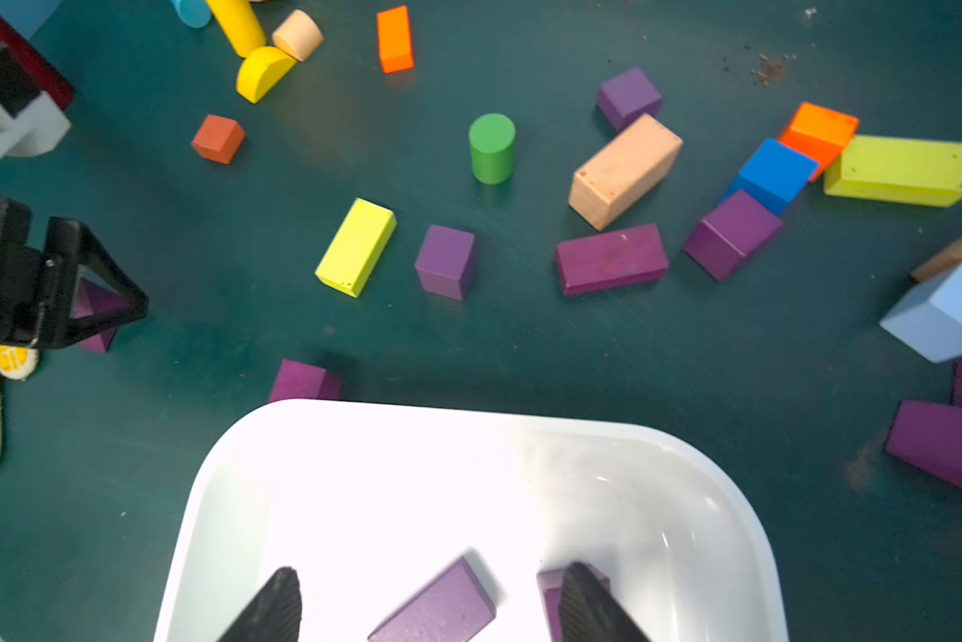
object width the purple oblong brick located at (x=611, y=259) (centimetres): 3.2
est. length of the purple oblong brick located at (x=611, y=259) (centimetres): 6.1
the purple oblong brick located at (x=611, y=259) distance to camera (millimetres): 256
